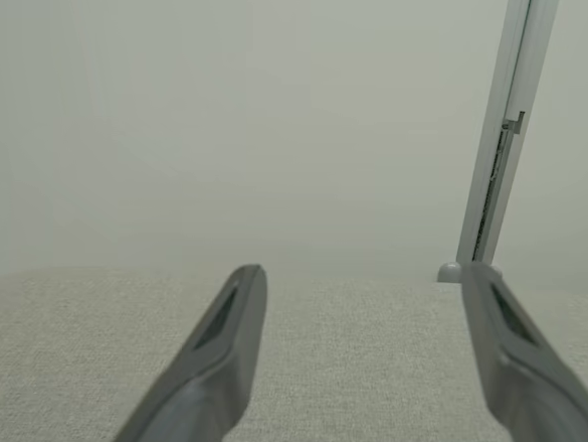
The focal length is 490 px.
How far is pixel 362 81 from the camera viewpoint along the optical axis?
69.9 centimetres

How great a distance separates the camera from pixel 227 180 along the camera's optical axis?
77.1 centimetres

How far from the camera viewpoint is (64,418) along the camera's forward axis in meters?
0.303

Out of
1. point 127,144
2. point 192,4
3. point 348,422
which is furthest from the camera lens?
point 127,144

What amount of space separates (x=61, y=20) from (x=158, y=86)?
144mm

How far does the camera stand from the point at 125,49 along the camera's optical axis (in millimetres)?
706

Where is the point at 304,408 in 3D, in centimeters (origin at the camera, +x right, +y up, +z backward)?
(0.7, -11.4, -30.4)

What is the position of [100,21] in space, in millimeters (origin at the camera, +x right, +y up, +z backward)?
(-256, 265, -694)

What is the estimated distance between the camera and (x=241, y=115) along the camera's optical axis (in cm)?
73.0

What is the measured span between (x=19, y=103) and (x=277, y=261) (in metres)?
0.429

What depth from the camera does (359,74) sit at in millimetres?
696

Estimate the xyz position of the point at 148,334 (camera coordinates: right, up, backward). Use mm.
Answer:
(-105, -83, -383)

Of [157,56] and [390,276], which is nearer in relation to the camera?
[157,56]

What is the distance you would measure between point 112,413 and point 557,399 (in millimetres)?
291

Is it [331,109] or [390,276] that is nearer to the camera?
[331,109]

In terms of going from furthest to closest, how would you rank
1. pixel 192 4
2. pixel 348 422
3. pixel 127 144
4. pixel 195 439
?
pixel 127 144, pixel 192 4, pixel 348 422, pixel 195 439

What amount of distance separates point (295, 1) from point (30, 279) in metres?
0.460

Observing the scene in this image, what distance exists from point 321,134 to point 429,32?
0.212 meters

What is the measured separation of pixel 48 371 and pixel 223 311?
0.301 m

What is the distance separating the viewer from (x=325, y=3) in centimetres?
66.5

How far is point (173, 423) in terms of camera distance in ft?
0.238

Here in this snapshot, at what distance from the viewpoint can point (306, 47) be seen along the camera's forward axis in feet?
2.258
